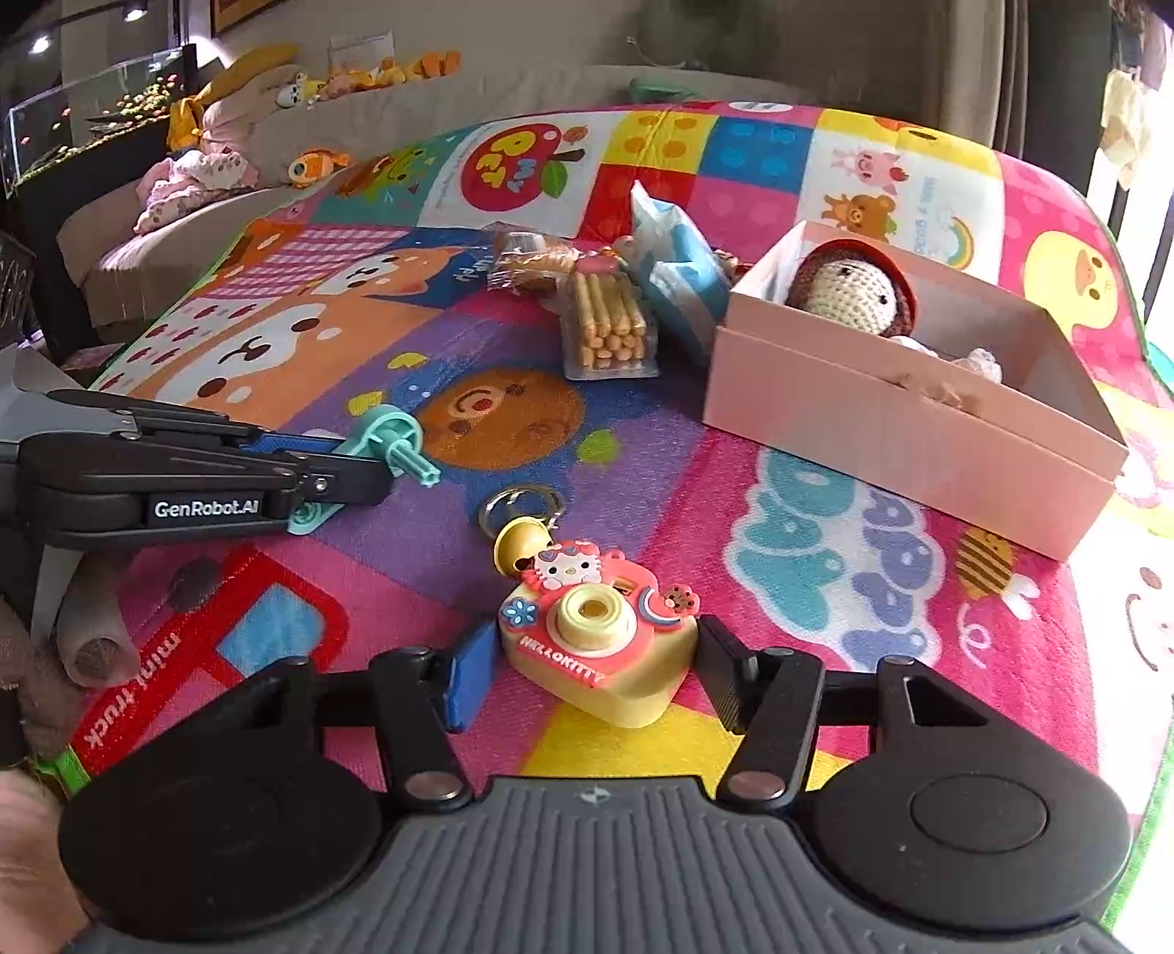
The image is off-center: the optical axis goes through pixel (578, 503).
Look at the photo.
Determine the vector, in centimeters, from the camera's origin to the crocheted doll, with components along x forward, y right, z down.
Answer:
26.3, 14.1, -11.8
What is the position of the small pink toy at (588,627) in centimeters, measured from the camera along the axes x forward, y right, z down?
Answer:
12.0, -0.1, 2.9
